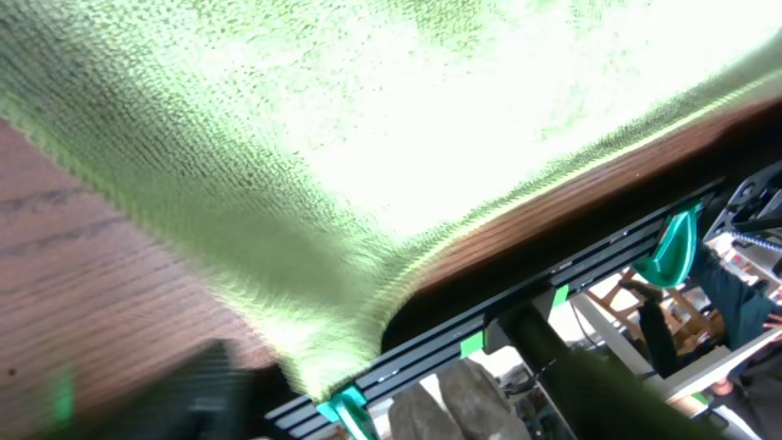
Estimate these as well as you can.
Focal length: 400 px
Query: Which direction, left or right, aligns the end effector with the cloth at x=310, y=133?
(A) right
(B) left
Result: (B)
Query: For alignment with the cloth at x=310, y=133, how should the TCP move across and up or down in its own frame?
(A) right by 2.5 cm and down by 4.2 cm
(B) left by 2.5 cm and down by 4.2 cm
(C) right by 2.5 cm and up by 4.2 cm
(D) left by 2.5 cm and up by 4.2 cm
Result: (D)
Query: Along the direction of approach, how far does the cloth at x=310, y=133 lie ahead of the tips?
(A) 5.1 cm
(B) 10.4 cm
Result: (A)
